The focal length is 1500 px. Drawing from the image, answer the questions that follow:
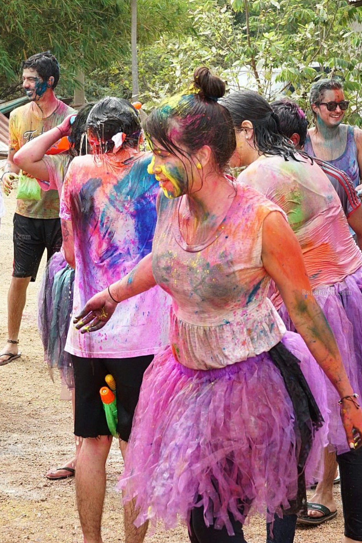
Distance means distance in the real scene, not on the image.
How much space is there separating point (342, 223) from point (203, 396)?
1877 mm

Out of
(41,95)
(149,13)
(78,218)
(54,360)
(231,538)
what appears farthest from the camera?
(149,13)

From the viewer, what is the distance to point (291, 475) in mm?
4273

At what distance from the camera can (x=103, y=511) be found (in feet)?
24.1

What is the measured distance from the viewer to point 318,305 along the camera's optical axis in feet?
14.6

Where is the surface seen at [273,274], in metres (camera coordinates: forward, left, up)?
(4.27, -0.26, -0.01)

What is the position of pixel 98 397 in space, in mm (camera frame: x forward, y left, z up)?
(5974, 328, -501)

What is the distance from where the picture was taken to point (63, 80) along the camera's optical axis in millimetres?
40981

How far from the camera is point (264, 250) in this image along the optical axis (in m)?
4.26

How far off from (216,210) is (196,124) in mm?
278

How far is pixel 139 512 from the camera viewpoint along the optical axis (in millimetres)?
4999

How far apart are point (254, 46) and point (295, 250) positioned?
49.1 ft

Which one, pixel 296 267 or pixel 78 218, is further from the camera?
pixel 78 218

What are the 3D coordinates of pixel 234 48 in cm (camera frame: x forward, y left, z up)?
(2055, -73, 305)

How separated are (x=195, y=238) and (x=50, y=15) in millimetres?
35966

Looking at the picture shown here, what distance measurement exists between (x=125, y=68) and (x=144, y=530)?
41.2m

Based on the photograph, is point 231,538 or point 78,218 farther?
point 78,218

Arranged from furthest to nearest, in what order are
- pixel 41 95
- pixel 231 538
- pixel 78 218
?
1. pixel 41 95
2. pixel 78 218
3. pixel 231 538

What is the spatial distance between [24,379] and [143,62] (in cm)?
3504

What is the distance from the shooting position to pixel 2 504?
7.41 metres

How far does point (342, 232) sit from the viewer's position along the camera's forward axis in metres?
6.12

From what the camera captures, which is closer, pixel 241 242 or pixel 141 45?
pixel 241 242

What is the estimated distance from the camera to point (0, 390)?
10848mm
